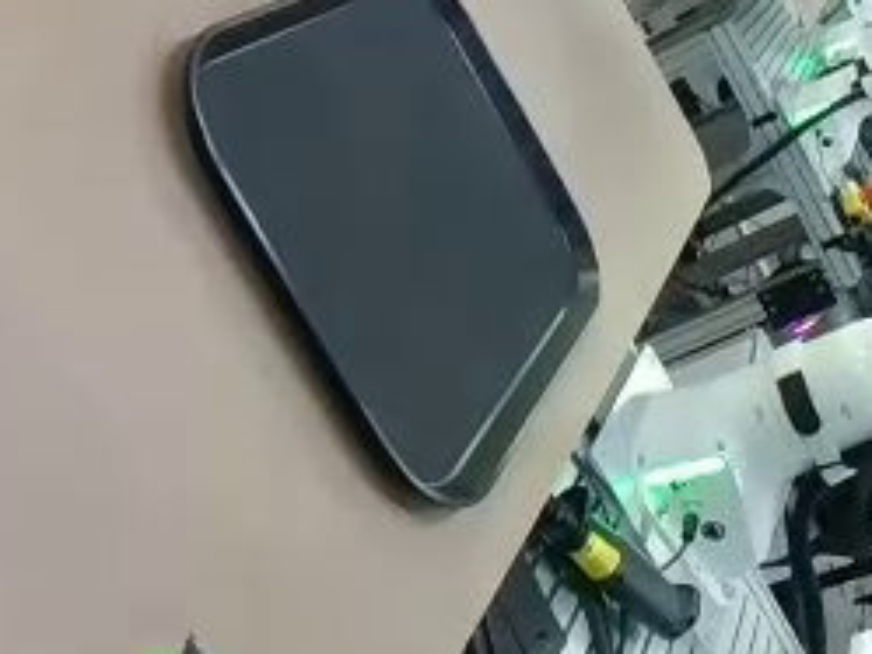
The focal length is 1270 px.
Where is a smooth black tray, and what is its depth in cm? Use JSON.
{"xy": [376, 162], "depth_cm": 68.2}
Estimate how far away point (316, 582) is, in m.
0.50
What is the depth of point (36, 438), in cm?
41.2
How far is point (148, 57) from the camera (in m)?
0.56
